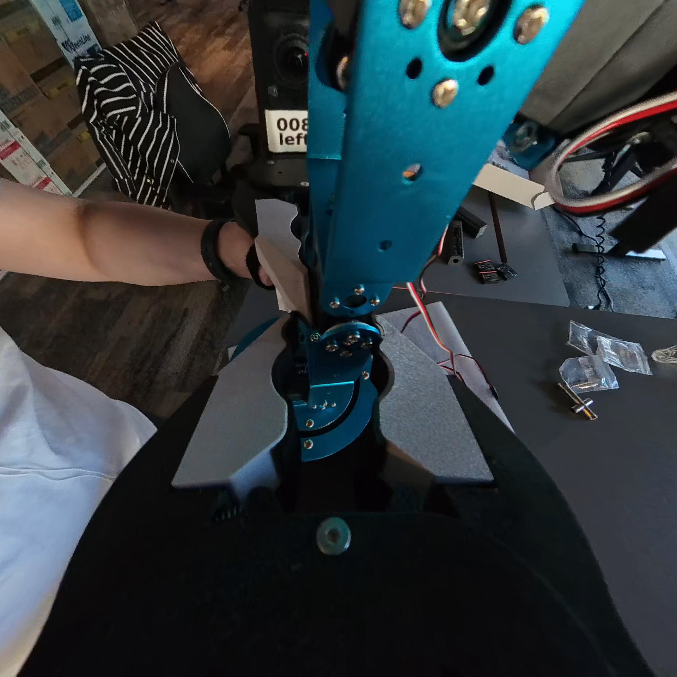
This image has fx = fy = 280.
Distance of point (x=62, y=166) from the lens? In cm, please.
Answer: Roughly 207.5 cm.
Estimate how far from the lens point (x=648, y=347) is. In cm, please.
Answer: 34.8 cm.
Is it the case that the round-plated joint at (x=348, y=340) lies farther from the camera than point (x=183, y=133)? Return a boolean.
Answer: False
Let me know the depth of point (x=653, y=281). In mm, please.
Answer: Point (x=653, y=281) sits about 1784 mm away.
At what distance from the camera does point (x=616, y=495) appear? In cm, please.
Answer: Point (x=616, y=495) sits about 27.0 cm away.
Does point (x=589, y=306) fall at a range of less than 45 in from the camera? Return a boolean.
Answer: False
